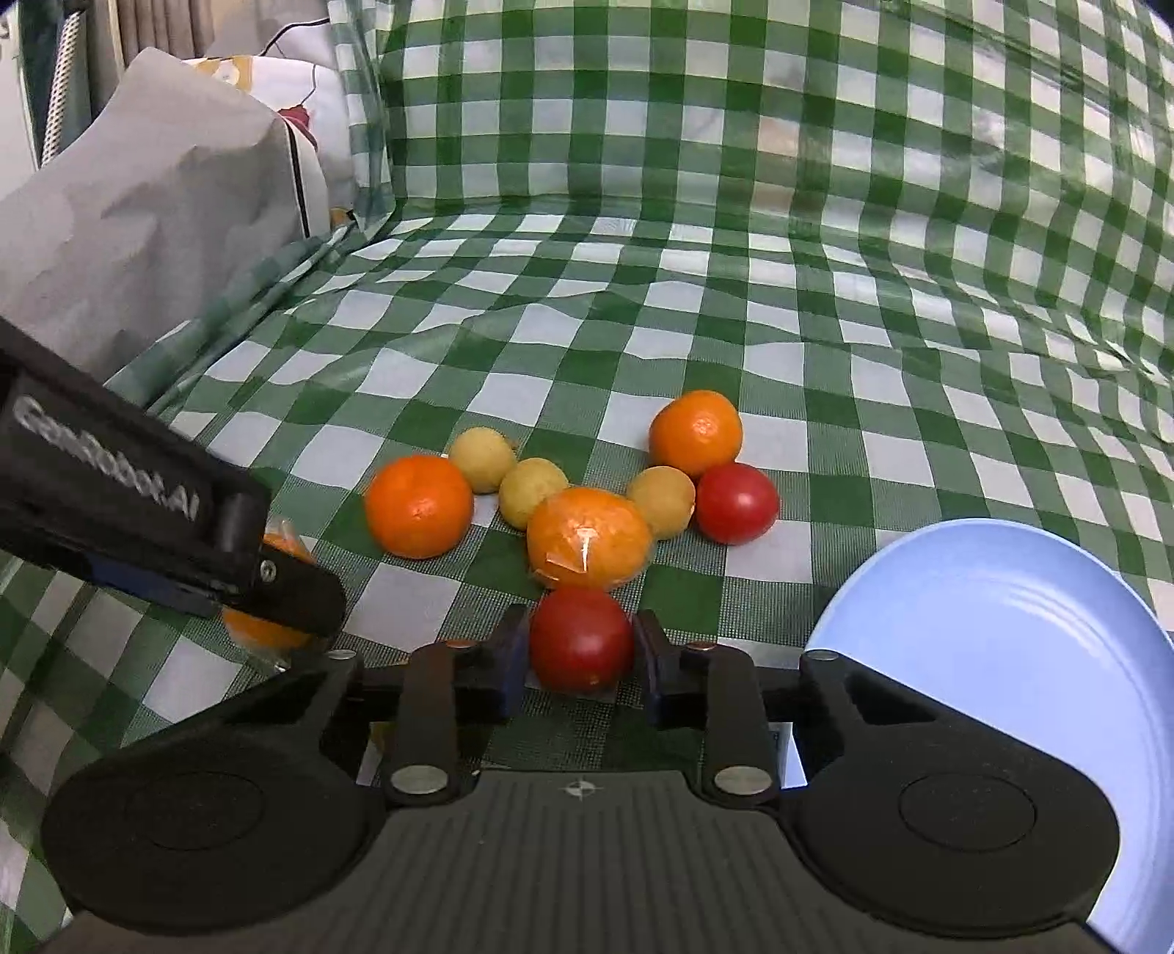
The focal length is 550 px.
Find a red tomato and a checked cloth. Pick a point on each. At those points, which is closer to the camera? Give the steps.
Red tomato: at (582, 639), depth ≈ 13.2 cm
Checked cloth: at (734, 147), depth ≈ 36.4 cm
Compare the depths: 13.2 < 36.4
Answer: red tomato
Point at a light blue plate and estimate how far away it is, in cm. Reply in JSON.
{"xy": [1013, 661], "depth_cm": 14.8}
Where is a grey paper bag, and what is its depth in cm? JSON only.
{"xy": [147, 221], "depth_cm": 22.4}
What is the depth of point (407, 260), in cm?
37.7
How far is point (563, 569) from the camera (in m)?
0.169
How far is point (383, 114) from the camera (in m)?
0.366
